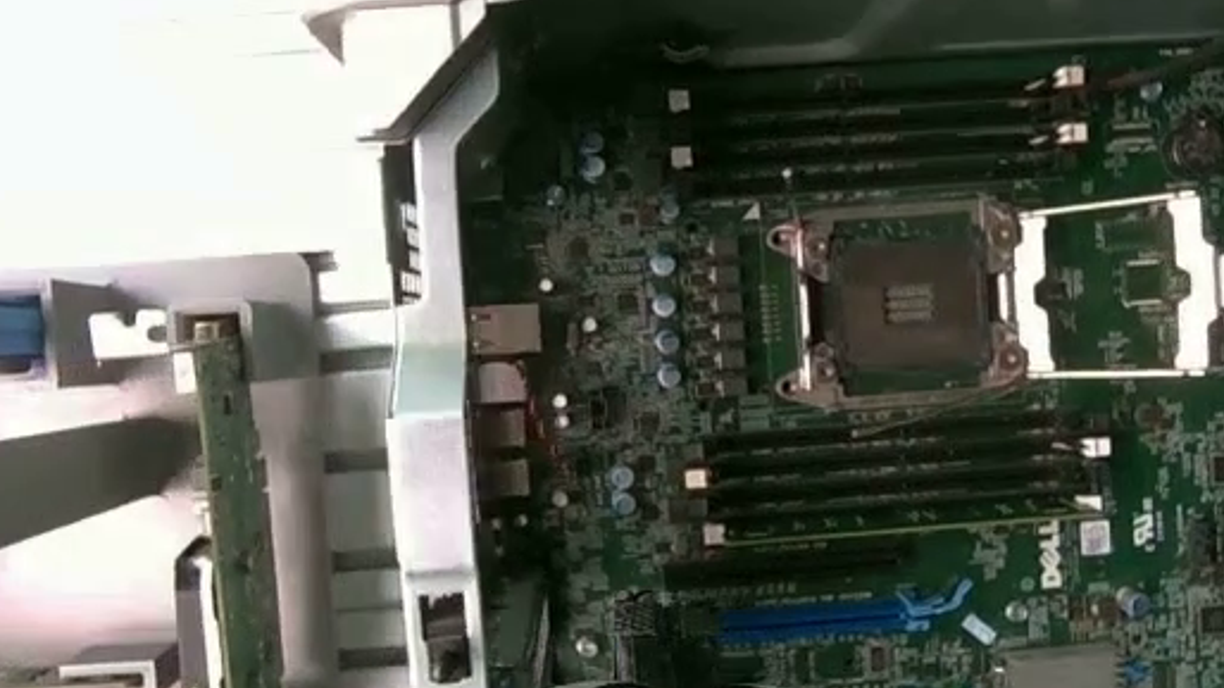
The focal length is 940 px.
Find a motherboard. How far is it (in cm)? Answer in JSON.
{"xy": [877, 365], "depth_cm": 35.2}
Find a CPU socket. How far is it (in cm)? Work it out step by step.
Location: (896, 284)
Edge pixels: (794, 310), (1013, 298)
Size in pixels = √((1013 − 794)² + (310 − 298)²) = 219 px
True size ≈ 8.2 cm
Distance from the camera = focal length × true size / size in pixels = 940 × 8.2 / 219 = 35.2 cm
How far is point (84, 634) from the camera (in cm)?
36.3
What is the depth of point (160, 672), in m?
0.34
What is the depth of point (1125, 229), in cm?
35.5
